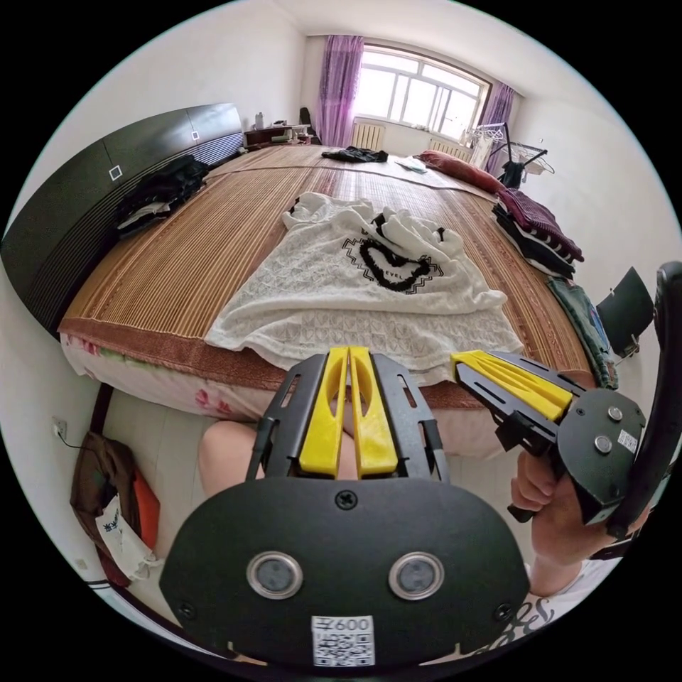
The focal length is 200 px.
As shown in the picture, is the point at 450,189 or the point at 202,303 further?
the point at 450,189

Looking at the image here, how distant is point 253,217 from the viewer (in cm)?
55.4

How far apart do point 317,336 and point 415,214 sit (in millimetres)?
659

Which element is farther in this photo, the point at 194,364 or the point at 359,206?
the point at 359,206

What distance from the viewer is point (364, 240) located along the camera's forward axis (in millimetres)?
495

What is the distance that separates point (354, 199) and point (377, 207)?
10.3 centimetres

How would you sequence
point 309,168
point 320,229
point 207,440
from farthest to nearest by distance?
point 309,168 > point 320,229 > point 207,440

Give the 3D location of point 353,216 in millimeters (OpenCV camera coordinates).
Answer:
(29, -373, 498)

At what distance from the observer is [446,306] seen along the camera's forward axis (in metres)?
0.40

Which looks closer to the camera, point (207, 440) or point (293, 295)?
point (207, 440)

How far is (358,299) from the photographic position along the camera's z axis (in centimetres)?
37.3

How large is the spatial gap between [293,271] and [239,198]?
59.3 centimetres

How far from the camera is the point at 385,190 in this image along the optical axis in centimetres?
73.9

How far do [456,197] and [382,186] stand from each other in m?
0.42

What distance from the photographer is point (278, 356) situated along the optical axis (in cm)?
32.5

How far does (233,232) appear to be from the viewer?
0.50 meters

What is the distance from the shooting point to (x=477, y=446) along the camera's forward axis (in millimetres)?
354

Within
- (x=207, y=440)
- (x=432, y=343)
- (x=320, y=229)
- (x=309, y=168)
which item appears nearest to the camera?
(x=207, y=440)

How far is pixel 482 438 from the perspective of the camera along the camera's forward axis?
34.0 cm

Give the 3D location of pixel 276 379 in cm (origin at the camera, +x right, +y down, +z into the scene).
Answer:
(-10.8, 5.0, 31.2)

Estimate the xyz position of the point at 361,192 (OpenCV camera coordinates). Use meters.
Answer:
(0.076, -0.659, 0.698)

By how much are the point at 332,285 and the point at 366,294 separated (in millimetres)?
78

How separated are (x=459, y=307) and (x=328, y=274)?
302 millimetres
